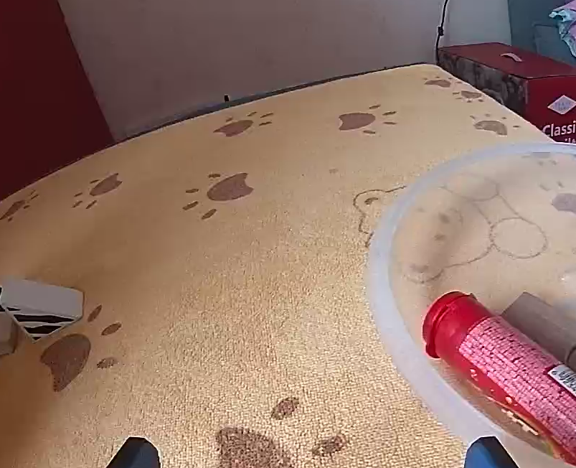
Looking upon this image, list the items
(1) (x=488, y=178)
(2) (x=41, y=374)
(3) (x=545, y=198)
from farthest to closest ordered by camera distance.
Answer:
(1) (x=488, y=178) > (3) (x=545, y=198) > (2) (x=41, y=374)

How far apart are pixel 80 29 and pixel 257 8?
2.068 ft

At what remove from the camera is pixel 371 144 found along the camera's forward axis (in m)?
0.362

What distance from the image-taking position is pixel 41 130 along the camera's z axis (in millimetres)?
1038

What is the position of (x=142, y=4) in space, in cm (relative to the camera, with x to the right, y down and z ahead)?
(-51.0, -82.9, 135.5)

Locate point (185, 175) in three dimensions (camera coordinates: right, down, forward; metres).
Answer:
(-0.093, -0.055, 0.394)

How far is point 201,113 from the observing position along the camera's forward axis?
1.592m

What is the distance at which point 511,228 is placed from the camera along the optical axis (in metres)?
0.239

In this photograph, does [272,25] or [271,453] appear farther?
[272,25]

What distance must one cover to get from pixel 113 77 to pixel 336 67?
0.805 meters

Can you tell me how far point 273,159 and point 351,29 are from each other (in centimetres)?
129.6

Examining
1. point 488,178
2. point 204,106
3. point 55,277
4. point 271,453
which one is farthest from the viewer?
point 204,106

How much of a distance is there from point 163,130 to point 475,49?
4.063ft

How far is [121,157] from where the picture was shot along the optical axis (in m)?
0.491

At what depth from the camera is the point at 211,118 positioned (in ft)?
1.689

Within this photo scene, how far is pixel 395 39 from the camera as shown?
4.828ft

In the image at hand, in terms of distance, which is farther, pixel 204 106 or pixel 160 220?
pixel 204 106

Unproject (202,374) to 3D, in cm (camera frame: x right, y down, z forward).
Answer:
(-4.2, 6.7, 20.4)

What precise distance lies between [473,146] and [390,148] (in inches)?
2.67

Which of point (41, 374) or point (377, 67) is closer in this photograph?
point (41, 374)

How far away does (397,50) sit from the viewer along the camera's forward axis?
1490mm

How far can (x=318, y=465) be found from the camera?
0.152 metres

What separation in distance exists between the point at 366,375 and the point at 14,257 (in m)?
0.362
